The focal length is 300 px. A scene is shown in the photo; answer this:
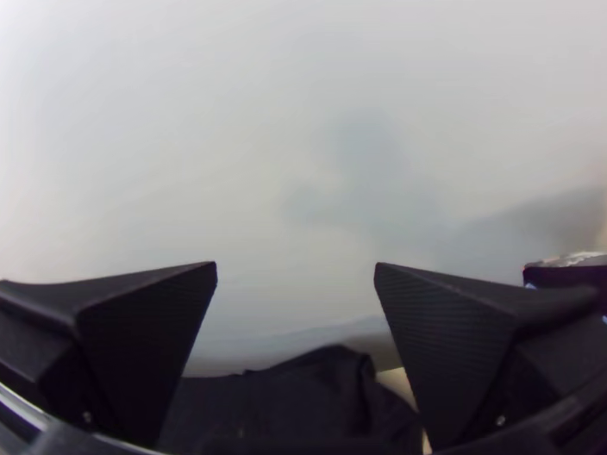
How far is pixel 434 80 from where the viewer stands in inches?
9.11

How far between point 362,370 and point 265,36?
37.9cm

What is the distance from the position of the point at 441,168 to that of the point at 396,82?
108mm

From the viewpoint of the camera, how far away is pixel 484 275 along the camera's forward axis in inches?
15.44

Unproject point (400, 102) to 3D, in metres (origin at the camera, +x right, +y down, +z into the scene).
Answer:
(0.091, -0.115, 0.248)

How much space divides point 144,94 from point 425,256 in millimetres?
384

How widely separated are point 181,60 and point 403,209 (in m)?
0.282

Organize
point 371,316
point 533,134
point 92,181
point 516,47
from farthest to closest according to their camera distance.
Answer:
point 371,316 → point 92,181 → point 533,134 → point 516,47

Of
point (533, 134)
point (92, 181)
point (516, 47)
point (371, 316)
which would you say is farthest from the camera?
point (371, 316)

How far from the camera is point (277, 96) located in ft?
0.818

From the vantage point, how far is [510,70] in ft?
0.700

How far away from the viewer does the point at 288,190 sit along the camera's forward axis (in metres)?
0.311

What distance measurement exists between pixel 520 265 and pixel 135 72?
0.582 meters

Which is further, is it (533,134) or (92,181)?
(92,181)

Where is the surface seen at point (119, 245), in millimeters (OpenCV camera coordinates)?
(-271, 33, 378)

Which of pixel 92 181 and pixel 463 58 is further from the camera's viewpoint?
pixel 92 181

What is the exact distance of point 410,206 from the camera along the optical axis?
321mm

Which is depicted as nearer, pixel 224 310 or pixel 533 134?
pixel 533 134

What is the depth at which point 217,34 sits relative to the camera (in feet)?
0.694

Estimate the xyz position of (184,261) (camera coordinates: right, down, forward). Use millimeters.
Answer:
(-164, 50, 388)

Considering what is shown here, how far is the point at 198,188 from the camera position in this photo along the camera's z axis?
12.33 inches

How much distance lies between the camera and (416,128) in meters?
0.264

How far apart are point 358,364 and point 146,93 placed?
396 mm
